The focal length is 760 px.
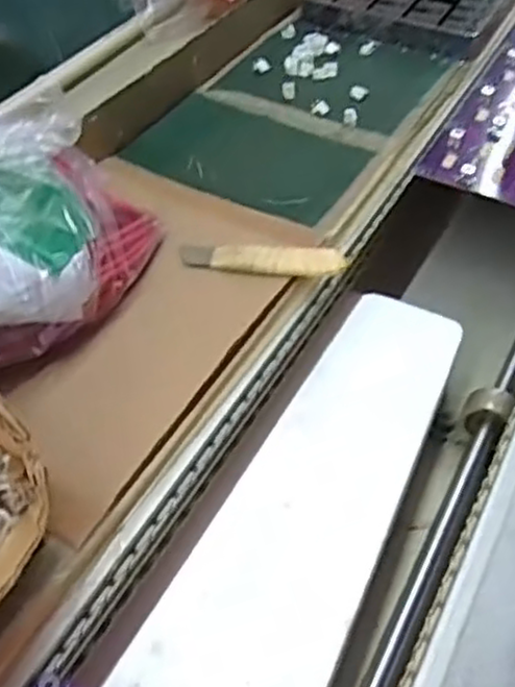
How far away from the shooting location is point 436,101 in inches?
26.84

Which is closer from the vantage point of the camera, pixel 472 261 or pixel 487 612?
pixel 487 612

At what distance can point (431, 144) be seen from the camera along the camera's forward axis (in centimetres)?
64.6

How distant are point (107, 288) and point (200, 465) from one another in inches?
4.92

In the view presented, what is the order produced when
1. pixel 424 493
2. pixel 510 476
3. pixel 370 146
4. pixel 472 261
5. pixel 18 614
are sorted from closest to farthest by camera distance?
pixel 18 614
pixel 510 476
pixel 424 493
pixel 370 146
pixel 472 261

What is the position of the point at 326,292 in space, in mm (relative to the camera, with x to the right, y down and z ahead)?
(47, -35, 519)

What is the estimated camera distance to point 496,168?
0.623m

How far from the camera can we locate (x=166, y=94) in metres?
0.635

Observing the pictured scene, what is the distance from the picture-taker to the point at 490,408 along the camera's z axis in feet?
1.738

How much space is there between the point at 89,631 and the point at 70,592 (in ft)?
0.073

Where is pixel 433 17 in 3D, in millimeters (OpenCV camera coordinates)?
(170, -315, 744)

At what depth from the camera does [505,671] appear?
0.326 meters

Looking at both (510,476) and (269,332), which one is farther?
(269,332)

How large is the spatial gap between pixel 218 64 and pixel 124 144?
6.09 inches

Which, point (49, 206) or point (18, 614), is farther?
point (49, 206)

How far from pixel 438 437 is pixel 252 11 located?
1.474 feet

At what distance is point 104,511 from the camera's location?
37.5 centimetres

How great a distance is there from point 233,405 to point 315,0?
518 millimetres

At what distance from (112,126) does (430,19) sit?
1.164ft

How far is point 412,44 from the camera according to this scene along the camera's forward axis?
29.53 inches

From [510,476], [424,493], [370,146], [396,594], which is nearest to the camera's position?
[510,476]

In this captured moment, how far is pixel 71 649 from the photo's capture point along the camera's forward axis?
13.60 inches

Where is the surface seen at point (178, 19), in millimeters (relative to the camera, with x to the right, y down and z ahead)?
(-107, -442, 1054)
